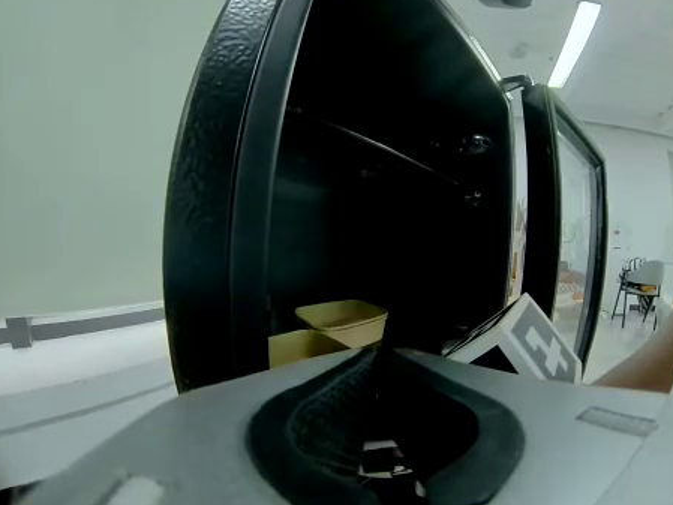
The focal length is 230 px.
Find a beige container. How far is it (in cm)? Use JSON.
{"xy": [357, 325], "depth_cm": 36.9}
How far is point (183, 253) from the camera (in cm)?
6.6
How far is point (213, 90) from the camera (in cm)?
6.5
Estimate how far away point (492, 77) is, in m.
0.238
